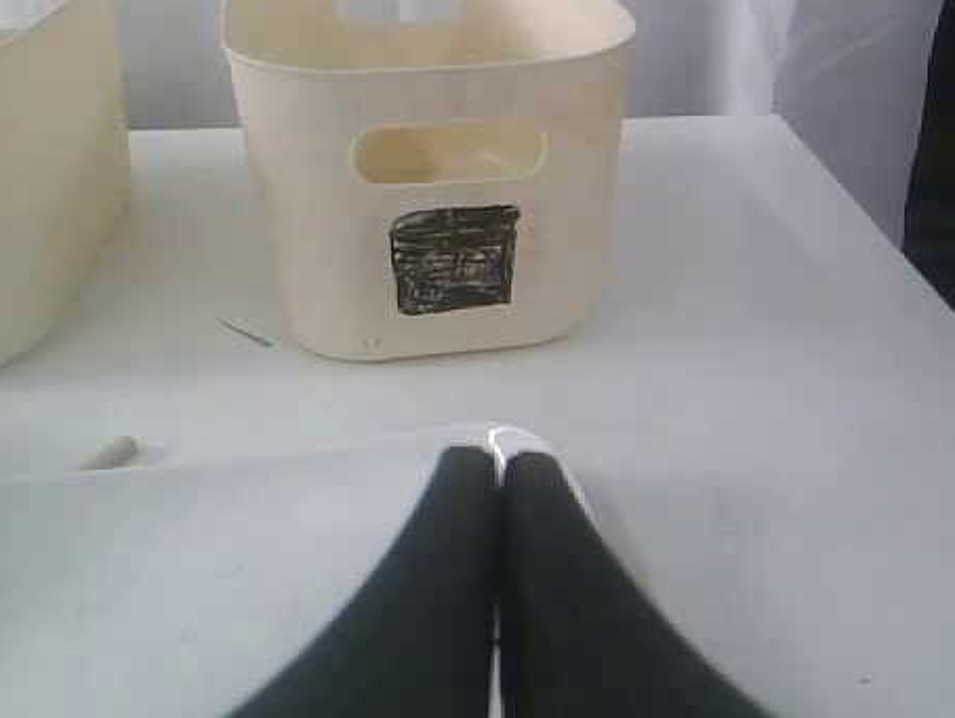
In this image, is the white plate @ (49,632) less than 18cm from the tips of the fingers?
Nope
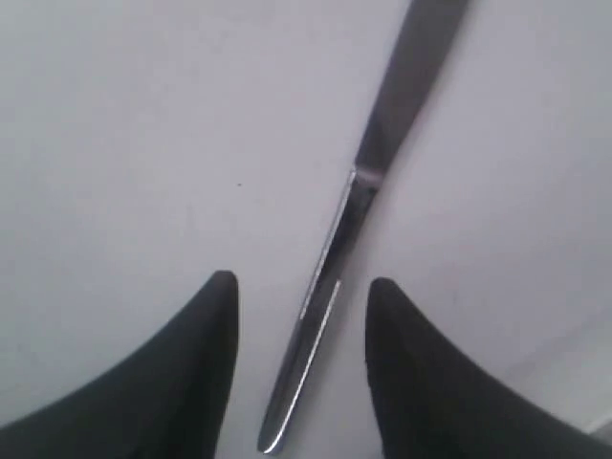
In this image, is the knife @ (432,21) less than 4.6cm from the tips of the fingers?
Nope
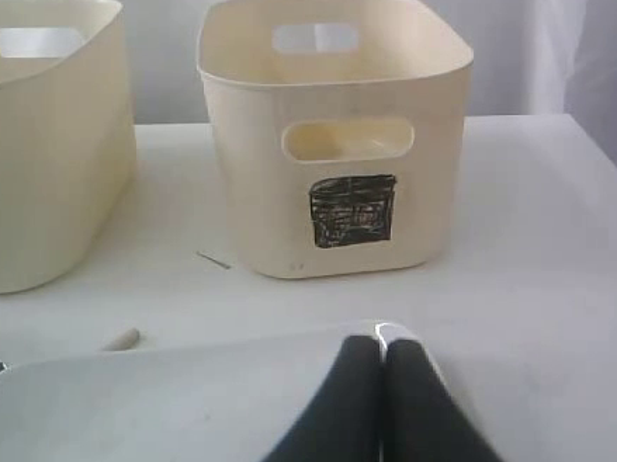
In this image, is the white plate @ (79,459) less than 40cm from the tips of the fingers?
Yep
